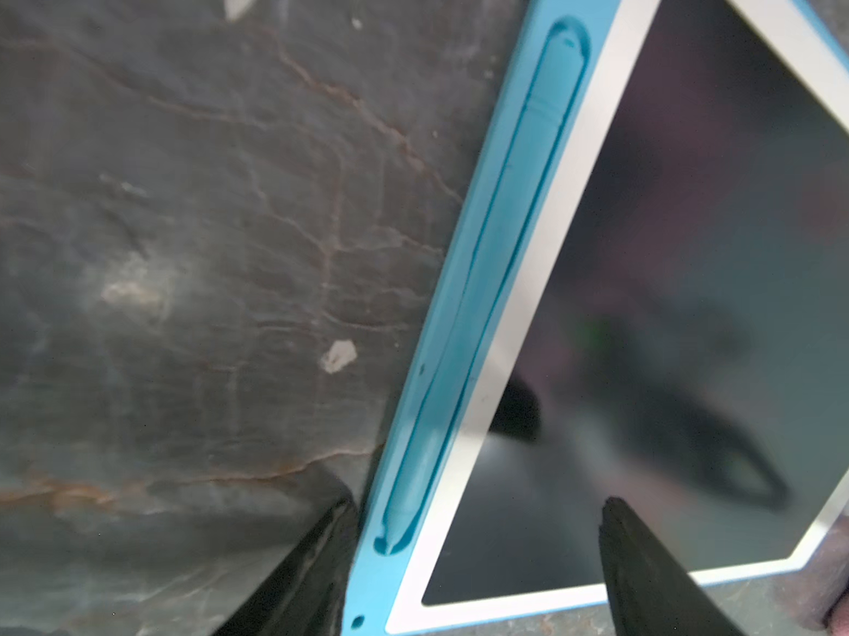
Input: How far in the gripper's pointing direction does the tablet lie beyond the fingertips? (Unit: millimeters) Format: JSON
Output: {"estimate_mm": 39}
Input: what's the side-to-side gap from the fingers to the stylus
(Unit: millimeters) Format: JSON Use signs: + is right.
Output: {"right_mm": 18}
Input: Shift the hand to face the tablet: how much over and up or down? (Unit: millimeters) Format: JSON Use signs: + is right and down.
Output: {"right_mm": 72, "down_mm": -42}
Input: wrist view, fingers at the stylus, up or down? Format: JSON
Output: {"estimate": "up"}
Input: How far away along the pointing direction is the stylus from the gripper fingertips? (Unit: millimeters) Format: JSON
Output: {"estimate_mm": 25}
